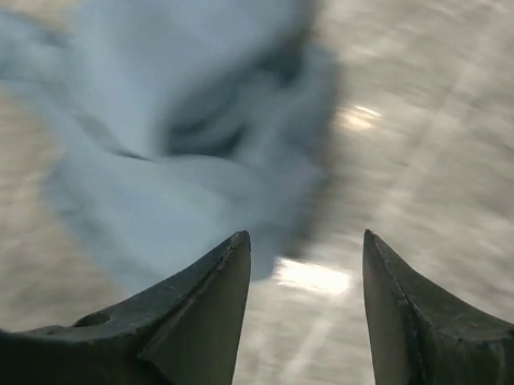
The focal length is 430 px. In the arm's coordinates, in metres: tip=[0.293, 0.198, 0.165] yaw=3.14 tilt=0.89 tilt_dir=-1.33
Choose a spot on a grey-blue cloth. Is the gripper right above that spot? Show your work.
Grey-blue cloth: pixel (183, 94)
Where the gripper would land: (377, 214)
Offset right in the picture ≈ -0.099 m
Offset up in the picture ≈ 0.073 m
Picture right, in the arm's axes = (cos(yaw), sin(yaw)) = (cos(3.14), sin(3.14)) = (-1.000, 0.002)
Picture up, in the arm's axes = (-sin(yaw), cos(yaw)) = (-0.002, -1.000)
Move = offset right * picture right + offset up * picture up = -0.099 * (-1.000, 0.002) + 0.073 * (-0.002, -1.000) = (0.099, -0.073) m
Target = tip + move = (0.293, 0.198) + (0.099, -0.073) = (0.392, 0.125) m
Length of the move = sqrt(0.099^2 + (-0.073)^2) = 0.123 m
Lined up (within 0.02 m)? 0.123 >= 0.02, so no
